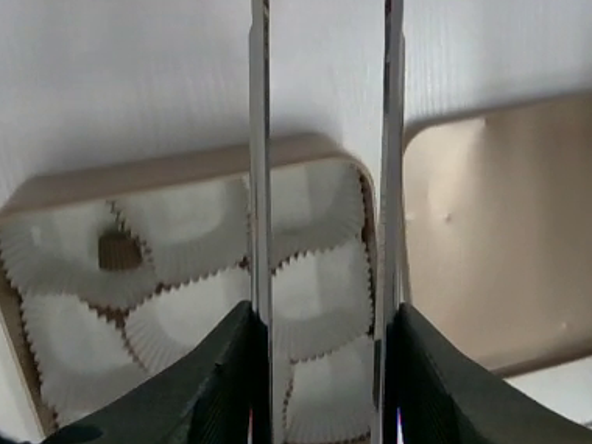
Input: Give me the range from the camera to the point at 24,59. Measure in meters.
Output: 0.309 m
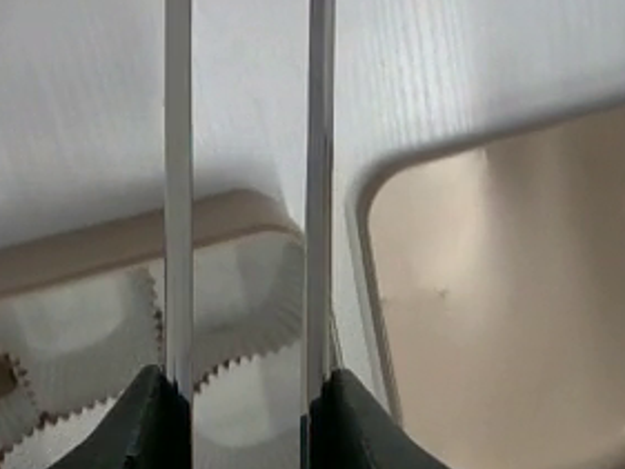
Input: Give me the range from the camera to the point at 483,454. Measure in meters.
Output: 0.416 m
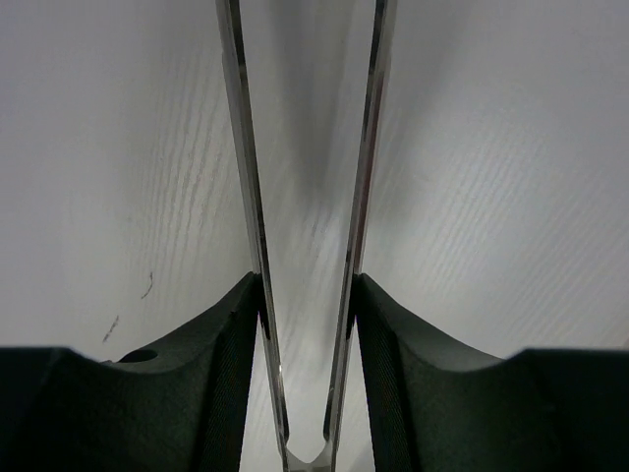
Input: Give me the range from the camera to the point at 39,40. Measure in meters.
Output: 0.137 m
